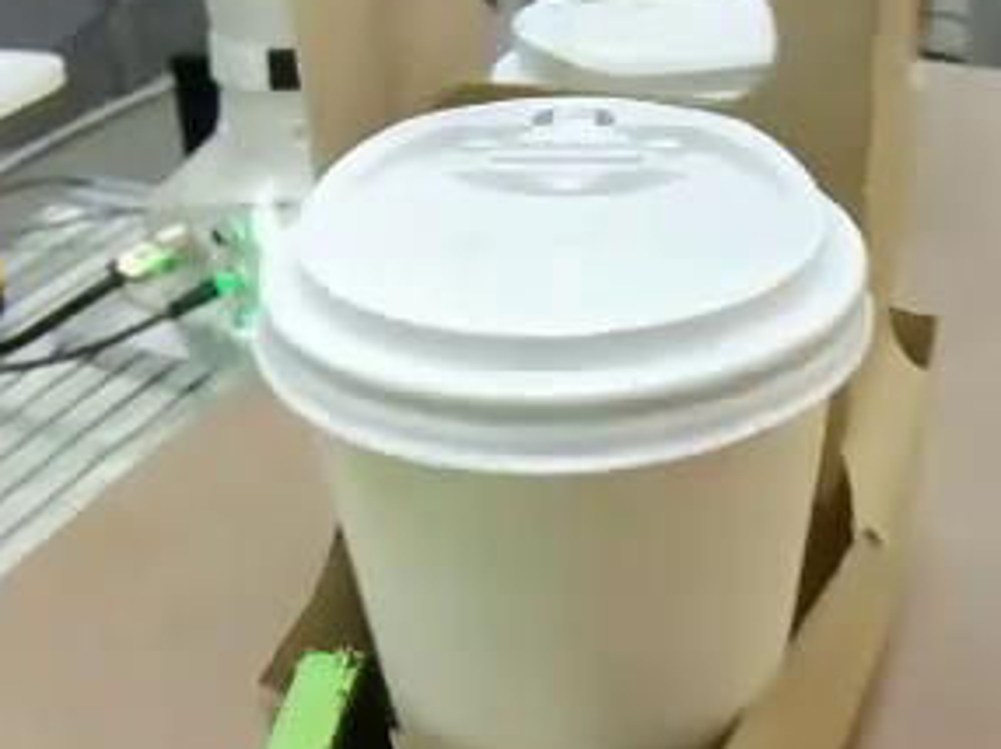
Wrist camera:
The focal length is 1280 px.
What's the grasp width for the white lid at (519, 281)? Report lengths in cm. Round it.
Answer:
8 centimeters
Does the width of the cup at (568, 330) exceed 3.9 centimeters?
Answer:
Yes
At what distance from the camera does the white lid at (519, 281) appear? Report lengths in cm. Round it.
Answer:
16 centimeters
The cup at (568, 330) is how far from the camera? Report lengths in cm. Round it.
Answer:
15 centimeters
